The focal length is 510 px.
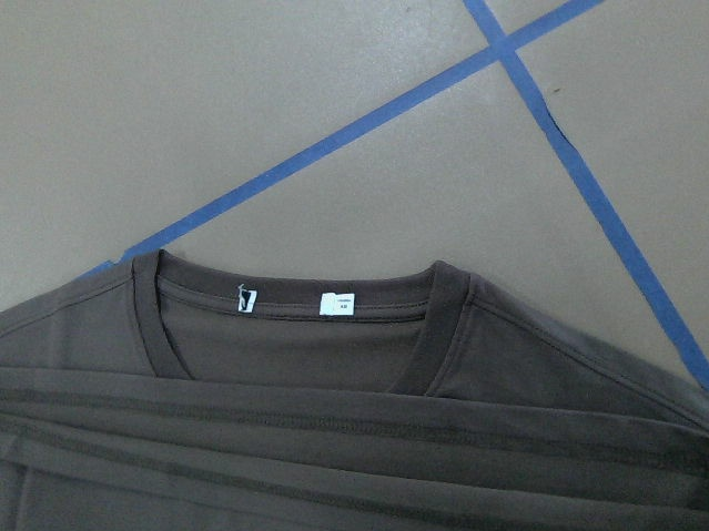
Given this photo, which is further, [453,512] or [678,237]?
[678,237]

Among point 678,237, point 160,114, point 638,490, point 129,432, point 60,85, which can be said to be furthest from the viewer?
point 60,85

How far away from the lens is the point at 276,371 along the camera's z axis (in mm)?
278

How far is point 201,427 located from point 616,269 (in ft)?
0.762

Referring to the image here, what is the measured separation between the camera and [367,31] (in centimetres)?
31.2

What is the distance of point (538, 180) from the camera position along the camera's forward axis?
273 millimetres

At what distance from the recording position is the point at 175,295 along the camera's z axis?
0.302 m

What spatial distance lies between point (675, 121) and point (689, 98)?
14 mm

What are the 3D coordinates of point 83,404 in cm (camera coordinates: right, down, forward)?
(-15.6, 8.0, 29.6)

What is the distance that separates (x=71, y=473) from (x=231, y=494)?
0.336 ft

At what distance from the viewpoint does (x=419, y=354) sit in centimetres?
25.6

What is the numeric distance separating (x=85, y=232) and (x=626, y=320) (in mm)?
323

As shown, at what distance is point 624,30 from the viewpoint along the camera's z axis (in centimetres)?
27.6

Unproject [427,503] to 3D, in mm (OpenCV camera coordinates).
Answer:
(33, 109, 234)

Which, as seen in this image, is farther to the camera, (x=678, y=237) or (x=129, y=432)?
(x=129, y=432)

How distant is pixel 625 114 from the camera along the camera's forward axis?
268 mm

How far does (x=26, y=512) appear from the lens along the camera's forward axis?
298 mm

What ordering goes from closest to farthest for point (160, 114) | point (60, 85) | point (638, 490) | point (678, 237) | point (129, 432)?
point (638, 490)
point (678, 237)
point (129, 432)
point (160, 114)
point (60, 85)

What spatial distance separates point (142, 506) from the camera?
0.920ft

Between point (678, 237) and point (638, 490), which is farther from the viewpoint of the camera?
point (678, 237)

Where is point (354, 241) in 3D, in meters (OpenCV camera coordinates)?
(0.000, -0.014, 0.292)

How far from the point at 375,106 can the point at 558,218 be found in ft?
0.400

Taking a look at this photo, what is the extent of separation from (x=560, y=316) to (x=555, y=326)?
1.8 centimetres
